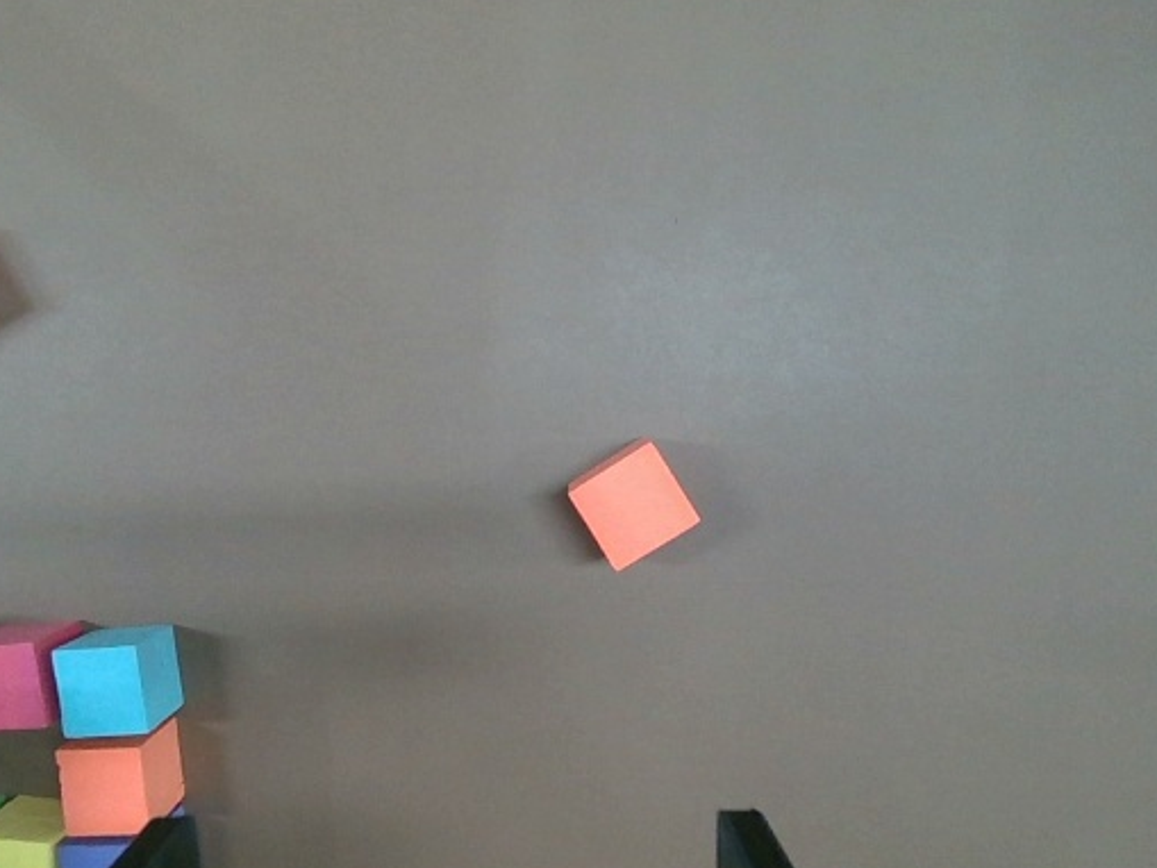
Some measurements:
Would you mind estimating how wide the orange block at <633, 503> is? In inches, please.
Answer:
2.4 in.
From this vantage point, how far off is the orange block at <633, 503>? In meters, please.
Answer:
0.550 m.
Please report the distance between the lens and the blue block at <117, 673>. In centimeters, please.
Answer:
57.9 cm.
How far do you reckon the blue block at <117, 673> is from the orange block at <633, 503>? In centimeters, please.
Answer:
35.6 cm.
